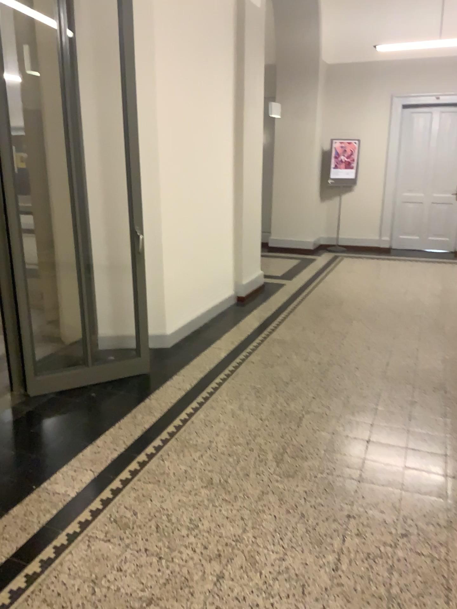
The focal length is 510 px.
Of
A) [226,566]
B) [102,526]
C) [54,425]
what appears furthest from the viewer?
[54,425]

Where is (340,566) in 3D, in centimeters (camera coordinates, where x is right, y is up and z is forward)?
(43, -102, 194)

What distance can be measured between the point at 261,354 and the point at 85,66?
2.49 meters

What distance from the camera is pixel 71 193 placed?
339 cm

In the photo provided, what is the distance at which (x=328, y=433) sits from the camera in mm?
2883

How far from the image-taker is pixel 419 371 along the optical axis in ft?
12.1

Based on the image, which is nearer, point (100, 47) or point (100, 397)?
point (100, 397)

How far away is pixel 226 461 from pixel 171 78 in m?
2.86

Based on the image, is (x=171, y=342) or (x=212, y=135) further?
(x=212, y=135)

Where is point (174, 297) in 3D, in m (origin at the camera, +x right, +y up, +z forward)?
(-0.46, 0.00, 4.33)

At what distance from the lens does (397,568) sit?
1.93 meters

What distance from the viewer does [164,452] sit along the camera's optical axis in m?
2.69

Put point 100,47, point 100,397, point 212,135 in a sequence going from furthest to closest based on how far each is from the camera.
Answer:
point 212,135 → point 100,47 → point 100,397

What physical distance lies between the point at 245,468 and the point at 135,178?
1.94 m

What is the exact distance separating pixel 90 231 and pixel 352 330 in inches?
95.0

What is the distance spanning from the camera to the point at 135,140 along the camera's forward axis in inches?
129

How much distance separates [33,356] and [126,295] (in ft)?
3.06

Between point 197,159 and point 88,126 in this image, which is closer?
point 88,126

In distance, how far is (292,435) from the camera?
2.86 meters

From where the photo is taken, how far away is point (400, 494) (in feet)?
7.75

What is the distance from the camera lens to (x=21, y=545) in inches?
79.8

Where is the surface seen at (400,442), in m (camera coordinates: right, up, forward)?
(0.94, -0.79, 2.79)

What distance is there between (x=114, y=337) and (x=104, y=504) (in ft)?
6.40
